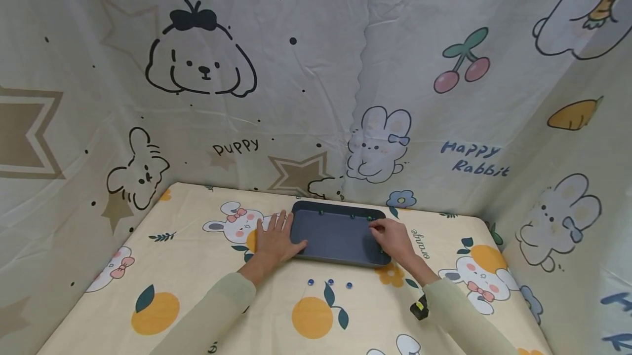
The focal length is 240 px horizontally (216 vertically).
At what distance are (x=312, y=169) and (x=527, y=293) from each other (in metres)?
0.624

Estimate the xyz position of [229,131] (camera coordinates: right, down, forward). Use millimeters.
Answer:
(-226, -136, 632)

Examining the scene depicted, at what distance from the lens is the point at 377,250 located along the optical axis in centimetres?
64.9

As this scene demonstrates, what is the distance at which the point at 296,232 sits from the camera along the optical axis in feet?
2.192

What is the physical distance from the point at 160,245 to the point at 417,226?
709 millimetres

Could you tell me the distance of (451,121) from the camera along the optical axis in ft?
1.899

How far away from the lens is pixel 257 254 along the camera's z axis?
0.515 m

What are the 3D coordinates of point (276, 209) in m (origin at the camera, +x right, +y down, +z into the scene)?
(-0.116, 0.102, 0.703)

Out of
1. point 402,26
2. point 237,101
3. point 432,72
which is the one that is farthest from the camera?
point 237,101

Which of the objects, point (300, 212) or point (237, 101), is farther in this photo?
point (300, 212)

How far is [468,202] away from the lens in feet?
2.439

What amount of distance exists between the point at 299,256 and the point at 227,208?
0.272 metres

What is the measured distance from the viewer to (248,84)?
0.530 m

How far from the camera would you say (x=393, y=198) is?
0.765 meters

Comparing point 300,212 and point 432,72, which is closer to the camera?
point 432,72

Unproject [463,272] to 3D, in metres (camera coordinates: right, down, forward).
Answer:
(0.379, 0.271, 0.627)

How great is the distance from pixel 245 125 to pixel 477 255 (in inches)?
28.67

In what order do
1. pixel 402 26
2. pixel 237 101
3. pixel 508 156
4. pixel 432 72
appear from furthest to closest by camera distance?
1. pixel 508 156
2. pixel 237 101
3. pixel 432 72
4. pixel 402 26

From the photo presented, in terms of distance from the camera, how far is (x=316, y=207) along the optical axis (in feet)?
2.390

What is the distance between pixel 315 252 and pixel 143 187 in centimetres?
49.9

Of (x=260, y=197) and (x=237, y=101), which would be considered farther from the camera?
(x=260, y=197)

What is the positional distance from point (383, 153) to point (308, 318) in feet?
1.527

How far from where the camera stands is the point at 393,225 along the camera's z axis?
556 millimetres
